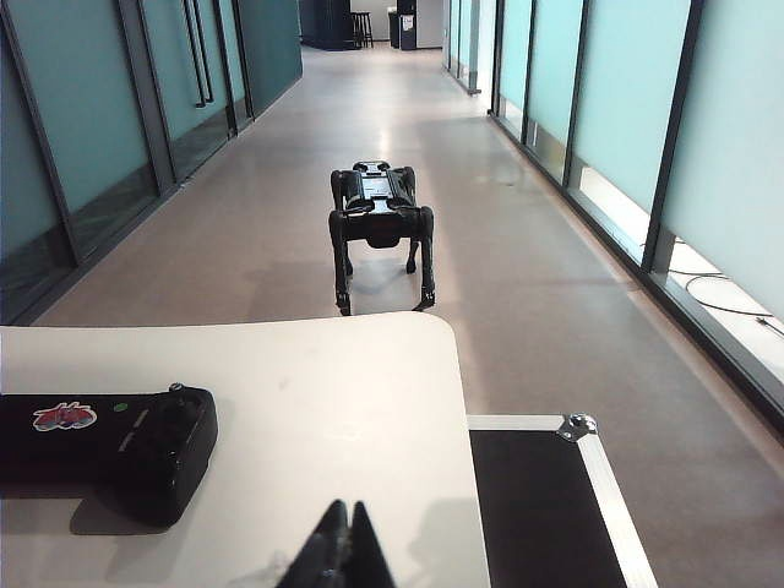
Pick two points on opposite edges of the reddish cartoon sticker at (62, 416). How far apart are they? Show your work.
Actual span ≈ 4.4 cm
Edge pixels: (34, 419), (96, 413)
Apparent span = sqrt((96 - 34)^2 + (419 - 413)^2) = 62 px
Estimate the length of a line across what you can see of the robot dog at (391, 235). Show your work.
Actual span ≈ 29.1 cm
Edge pixels: (332, 240), (431, 233)
Apparent span = sqrt((431 - 332)^2 + (240 - 233)^2) = 99 px
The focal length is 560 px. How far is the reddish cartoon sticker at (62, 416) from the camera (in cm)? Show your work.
Depth = focal length * actual span / apparent span = 560 * 4.4 / 62 = 39.7 cm
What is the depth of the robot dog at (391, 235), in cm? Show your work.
Depth = focal length * actual span / apparent span = 560 * 29.1 / 99 = 164.6 cm
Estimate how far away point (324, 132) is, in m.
4.448
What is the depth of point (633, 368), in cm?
165.7
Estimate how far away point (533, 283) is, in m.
2.154
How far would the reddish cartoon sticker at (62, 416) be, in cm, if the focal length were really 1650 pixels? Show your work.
Depth = focal length * actual span / apparent span = 1650 * 4.4 / 62 = 117.1 cm
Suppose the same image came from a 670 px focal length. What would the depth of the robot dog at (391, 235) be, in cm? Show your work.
Depth = focal length * actual span / apparent span = 670 * 29.1 / 99 = 196.9 cm
